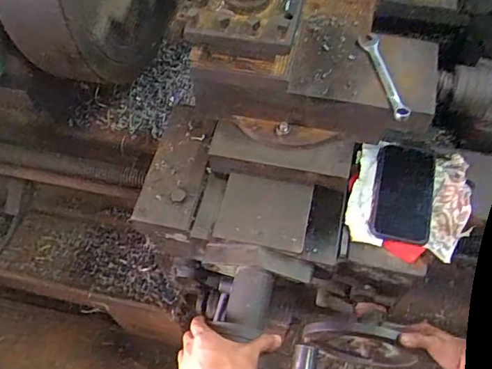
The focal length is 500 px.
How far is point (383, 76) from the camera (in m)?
0.716
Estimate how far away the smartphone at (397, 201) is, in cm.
78.7
